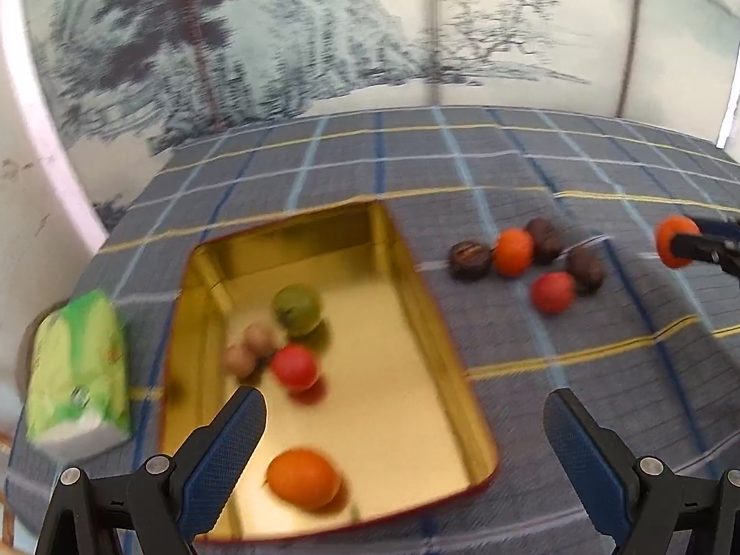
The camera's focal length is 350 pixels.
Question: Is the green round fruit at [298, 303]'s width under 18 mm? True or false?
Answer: false

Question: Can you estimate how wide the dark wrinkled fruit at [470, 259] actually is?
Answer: 36 mm

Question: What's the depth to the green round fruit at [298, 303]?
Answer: 242 mm

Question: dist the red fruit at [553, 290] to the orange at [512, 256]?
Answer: 44 mm

